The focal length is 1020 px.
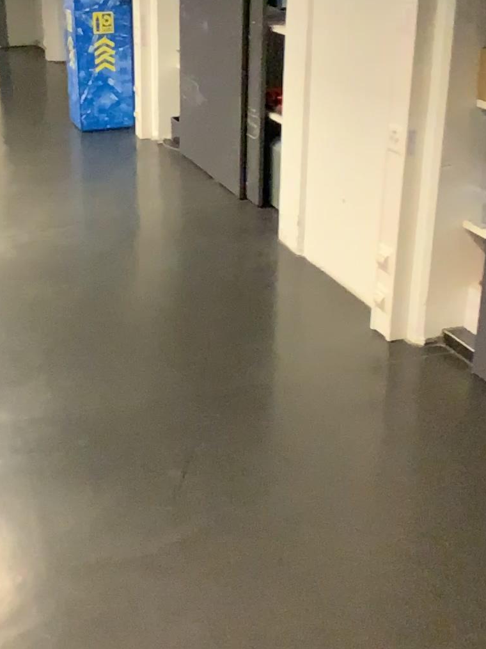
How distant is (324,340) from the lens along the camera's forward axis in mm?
3581

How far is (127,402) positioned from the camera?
3.13 m

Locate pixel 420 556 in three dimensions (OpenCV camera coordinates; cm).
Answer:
(42, 55, 246)

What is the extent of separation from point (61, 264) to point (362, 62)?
4.82 feet

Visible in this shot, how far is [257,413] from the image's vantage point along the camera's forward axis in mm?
3093

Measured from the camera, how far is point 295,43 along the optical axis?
4.06 m

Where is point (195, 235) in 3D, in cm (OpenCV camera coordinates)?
(-22, -40, 460)

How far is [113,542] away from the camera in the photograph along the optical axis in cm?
248

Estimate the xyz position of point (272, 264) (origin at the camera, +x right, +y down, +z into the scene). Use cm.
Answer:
(12, -25, 428)

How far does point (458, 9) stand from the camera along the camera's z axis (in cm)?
314

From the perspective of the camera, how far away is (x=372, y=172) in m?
3.72

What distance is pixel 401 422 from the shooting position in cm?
306

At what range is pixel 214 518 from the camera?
2585 millimetres
